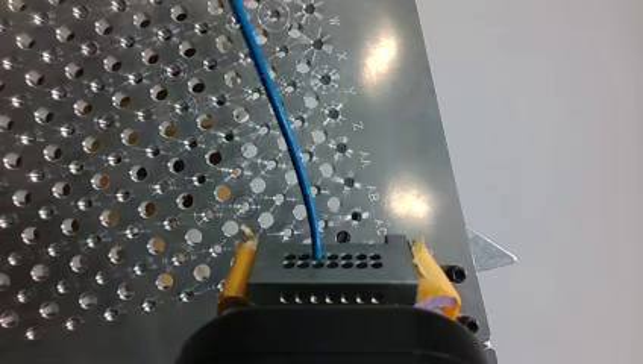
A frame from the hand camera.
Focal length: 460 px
the spot at 483,202 distance to camera: 0.283 m
nearest pick (the spot at 517,181, the spot at 266,273): The spot at 266,273
the spot at 156,191 depth (from camera): 0.247 m
the spot at 434,197 range from camera: 0.265 m
which farther the spot at 90,185 vs the spot at 552,276: The spot at 552,276
